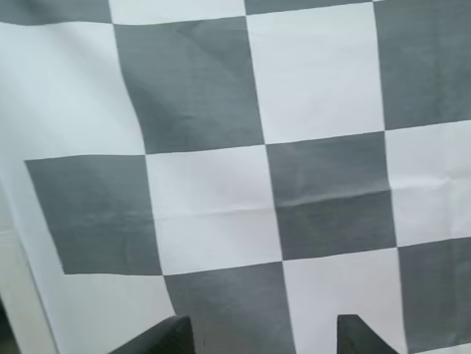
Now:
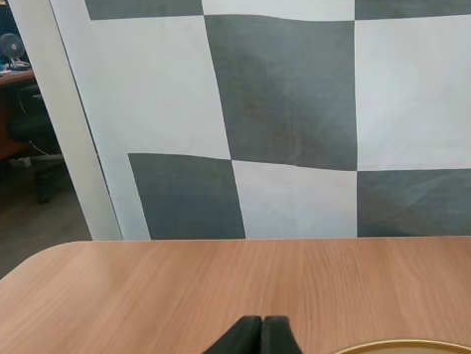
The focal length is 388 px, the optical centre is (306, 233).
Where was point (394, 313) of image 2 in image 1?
out of view
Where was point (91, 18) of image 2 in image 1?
[64, 275]
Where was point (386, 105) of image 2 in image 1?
[315, 321]
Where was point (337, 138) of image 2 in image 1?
[280, 351]
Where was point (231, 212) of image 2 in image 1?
out of view
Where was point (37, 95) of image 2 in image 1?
out of view
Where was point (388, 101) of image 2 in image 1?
[316, 318]
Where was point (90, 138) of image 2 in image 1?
out of view
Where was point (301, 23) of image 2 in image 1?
[240, 270]
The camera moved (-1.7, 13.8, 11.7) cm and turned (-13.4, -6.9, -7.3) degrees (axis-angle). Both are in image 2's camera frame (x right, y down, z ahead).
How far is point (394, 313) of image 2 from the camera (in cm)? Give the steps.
Match in image 1: out of view, so can't triangulate
Estimated depth ≈ 33.7 cm
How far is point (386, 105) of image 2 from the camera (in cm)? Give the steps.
Match in image 1: (315, 321)
Lens distortion: small
With the camera's turn undone = (315, 321) rotated by (13.4, 6.9, 7.3) degrees = (356, 233)
Disparity in y = 233 − 105 = 128 px
Pixels from centre = 233 − 233 = 0 px
Depth = (focal length × move down − pixels from centre × move ahead) / disparity = (388 × 13.8 − 0 × 11.7) / 128 = (5354.4 − 0) / 128 = 5354.4 / 128 = 41.8 cm
